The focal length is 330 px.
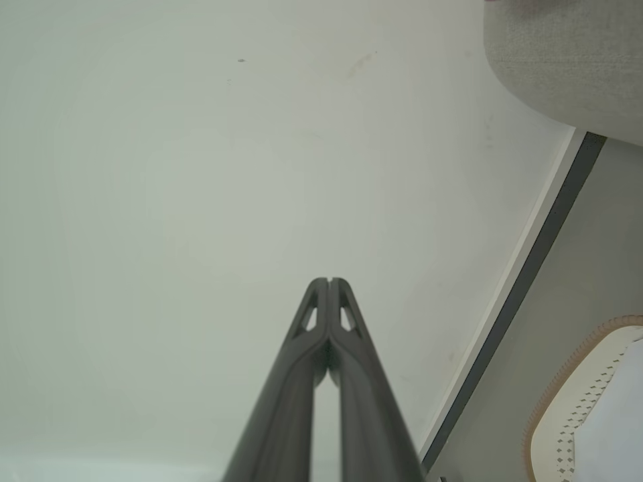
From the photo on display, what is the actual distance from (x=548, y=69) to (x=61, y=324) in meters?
0.87

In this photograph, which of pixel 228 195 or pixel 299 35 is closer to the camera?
pixel 299 35

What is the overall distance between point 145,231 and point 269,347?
0.34m

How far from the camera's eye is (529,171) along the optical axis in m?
0.55

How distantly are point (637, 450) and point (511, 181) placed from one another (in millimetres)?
418

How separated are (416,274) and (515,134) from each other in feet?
0.95

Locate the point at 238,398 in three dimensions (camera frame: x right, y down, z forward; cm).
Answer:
(-20.4, 38.6, 77.8)

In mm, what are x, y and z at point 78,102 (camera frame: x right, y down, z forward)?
(-349, -199, 487)

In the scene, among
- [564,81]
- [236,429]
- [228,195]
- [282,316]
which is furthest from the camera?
[236,429]

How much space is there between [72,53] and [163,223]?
0.26m

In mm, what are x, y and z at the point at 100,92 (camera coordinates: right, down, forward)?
(-314, -210, 483)

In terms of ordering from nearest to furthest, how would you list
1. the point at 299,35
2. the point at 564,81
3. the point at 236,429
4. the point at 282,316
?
1. the point at 564,81
2. the point at 299,35
3. the point at 282,316
4. the point at 236,429

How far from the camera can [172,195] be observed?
0.55m

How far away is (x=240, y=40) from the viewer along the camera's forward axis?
459mm

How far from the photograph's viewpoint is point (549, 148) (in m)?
0.54

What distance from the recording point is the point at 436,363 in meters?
0.75

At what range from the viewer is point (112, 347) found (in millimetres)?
689

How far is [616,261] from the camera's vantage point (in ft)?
1.58

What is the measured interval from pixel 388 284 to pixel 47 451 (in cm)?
102.8

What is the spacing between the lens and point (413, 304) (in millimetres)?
670

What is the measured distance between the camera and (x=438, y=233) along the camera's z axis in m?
0.60

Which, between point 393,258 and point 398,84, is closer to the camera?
point 398,84

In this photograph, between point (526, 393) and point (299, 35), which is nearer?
point (299, 35)
